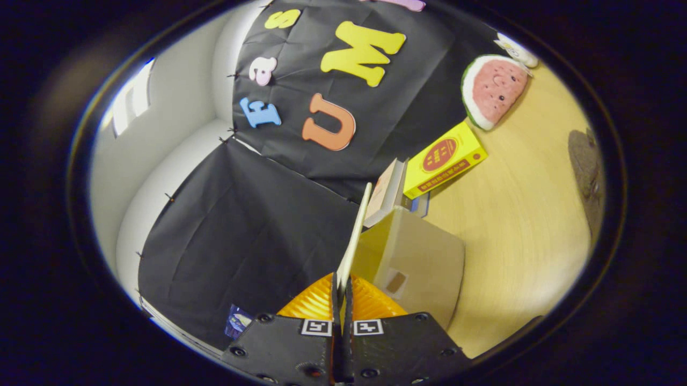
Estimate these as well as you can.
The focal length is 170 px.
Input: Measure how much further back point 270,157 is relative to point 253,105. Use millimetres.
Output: approximately 280 millimeters
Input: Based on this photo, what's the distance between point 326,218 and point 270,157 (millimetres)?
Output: approximately 651 millimeters
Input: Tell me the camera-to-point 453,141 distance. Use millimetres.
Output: approximately 409 millimeters
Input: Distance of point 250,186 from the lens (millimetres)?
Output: approximately 1044 millimeters
